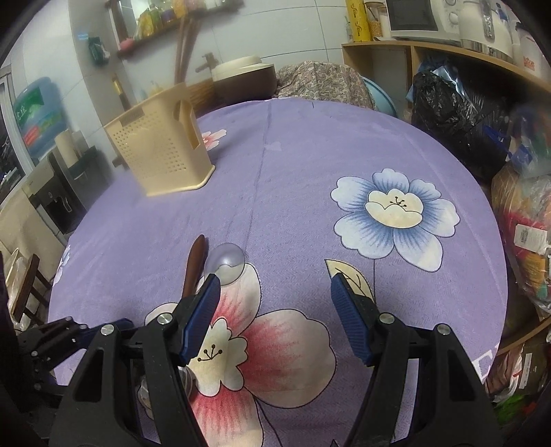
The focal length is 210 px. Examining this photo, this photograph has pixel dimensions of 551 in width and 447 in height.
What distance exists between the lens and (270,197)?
0.798ft

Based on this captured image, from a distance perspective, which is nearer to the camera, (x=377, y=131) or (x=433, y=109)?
(x=377, y=131)

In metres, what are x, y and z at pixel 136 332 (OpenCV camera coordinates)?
(-0.059, 0.047, 0.067)

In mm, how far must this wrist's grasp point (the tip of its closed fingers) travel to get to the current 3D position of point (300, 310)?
36

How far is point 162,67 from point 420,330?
1.414m

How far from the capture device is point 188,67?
0.882 meters

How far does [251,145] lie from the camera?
36.1cm

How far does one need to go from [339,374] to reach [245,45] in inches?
51.63

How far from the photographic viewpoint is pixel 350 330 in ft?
0.273

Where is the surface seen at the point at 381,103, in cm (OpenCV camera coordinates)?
(50.2, -56.3, 79.6)

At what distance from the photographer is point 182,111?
23.7 centimetres

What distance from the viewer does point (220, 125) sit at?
1.630ft

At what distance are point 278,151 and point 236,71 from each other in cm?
50.2

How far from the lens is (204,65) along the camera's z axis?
32.26 inches

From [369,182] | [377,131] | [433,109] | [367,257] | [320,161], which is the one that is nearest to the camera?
[367,257]

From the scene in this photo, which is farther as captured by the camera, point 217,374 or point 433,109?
point 433,109

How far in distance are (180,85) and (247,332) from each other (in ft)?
0.970

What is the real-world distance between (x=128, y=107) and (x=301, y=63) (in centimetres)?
65.5

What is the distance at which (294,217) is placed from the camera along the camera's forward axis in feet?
0.698

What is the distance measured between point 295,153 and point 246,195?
0.359 ft

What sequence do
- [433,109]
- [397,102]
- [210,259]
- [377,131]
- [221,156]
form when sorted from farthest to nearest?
[397,102] > [433,109] > [221,156] > [377,131] > [210,259]

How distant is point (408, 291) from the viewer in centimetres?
13.0

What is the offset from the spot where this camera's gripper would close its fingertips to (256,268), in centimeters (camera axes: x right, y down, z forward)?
(-1.8, 0.3, 5.0)

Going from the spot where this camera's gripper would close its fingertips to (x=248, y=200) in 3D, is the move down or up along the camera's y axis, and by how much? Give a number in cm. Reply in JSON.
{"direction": "up", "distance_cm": 6.2}

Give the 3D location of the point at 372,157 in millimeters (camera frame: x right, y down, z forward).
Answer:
(131, -88, 258)

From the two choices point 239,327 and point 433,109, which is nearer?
point 239,327

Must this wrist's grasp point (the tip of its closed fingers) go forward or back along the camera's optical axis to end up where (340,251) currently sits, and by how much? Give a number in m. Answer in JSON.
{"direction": "forward", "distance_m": 0.043}
